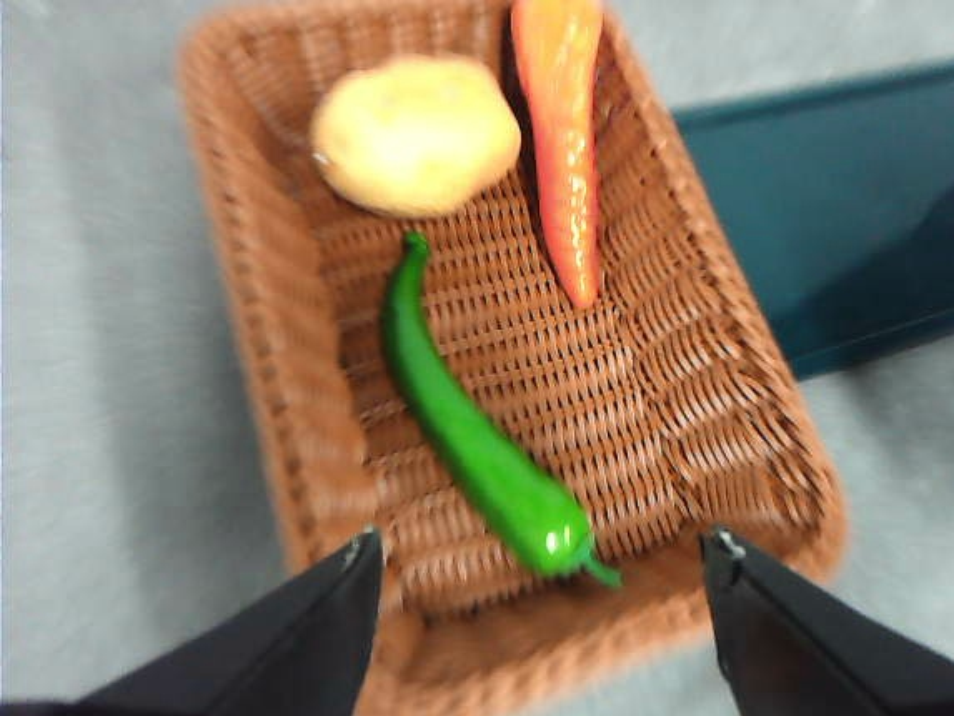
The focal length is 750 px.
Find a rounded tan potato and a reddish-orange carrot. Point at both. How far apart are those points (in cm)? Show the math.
Rounded tan potato: at (415, 135), depth ≈ 30.2 cm
Reddish-orange carrot: at (563, 125), depth ≈ 33.1 cm
Difference in the image plane ≈ 6.2 cm
Depth difference = 33.1 - 30.2 = 2.9 cm
Total distance = √(difference in the image plane² + depth difference²) = √(6.2² + 2.9²) = 6.8 cm
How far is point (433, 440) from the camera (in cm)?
29.7
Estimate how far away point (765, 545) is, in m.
0.285
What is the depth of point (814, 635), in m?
0.091
